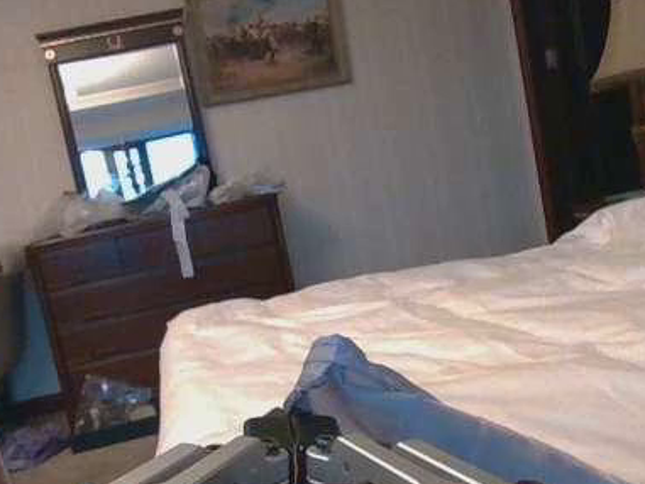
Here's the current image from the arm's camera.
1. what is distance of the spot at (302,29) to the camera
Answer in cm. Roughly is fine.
358 centimeters.
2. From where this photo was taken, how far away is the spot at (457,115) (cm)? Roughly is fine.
381 centimeters.
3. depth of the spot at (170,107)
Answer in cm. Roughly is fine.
340 centimeters.
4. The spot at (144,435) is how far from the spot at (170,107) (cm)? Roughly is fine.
166 centimeters.
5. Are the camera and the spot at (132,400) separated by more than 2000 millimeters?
Yes.
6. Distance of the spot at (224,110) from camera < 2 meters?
No.
